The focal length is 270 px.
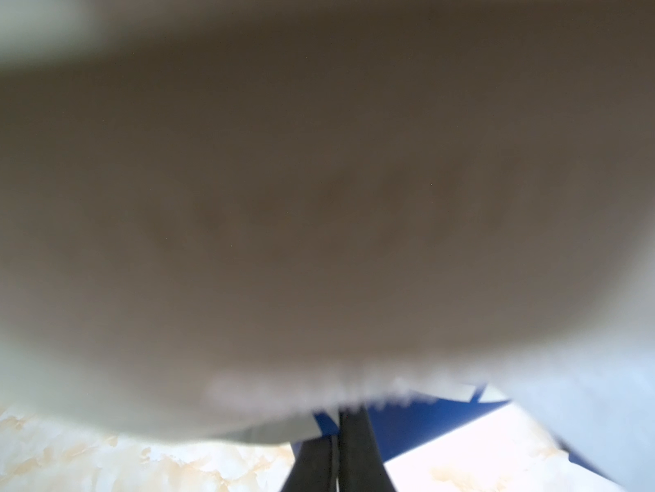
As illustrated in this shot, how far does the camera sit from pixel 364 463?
0.060 m

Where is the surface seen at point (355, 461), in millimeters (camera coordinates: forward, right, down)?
(59, 6, 42)

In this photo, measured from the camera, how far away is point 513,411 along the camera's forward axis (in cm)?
21.1

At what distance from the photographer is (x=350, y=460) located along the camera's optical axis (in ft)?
0.193

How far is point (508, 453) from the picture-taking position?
0.203 meters

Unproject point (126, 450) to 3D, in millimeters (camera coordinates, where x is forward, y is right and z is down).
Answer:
(213, -149, 142)

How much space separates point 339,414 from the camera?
6.3cm

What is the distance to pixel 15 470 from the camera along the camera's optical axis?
8.43 inches

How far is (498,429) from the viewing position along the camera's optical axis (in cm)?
20.8

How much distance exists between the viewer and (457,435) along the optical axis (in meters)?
0.208

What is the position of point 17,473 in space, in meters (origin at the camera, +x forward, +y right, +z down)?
(0.214, -0.227, 0.156)

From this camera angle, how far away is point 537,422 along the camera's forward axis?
20.7 centimetres

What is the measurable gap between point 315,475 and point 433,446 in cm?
19.1
